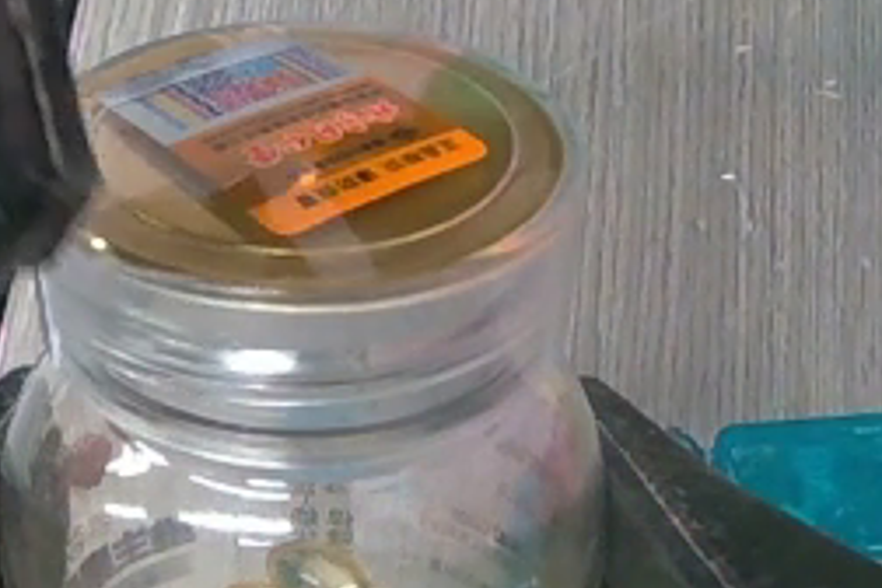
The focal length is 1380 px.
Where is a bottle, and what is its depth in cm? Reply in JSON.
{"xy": [299, 502], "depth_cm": 9.4}
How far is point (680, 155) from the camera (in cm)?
33.0
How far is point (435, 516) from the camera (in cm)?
9.6
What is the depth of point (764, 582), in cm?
8.7
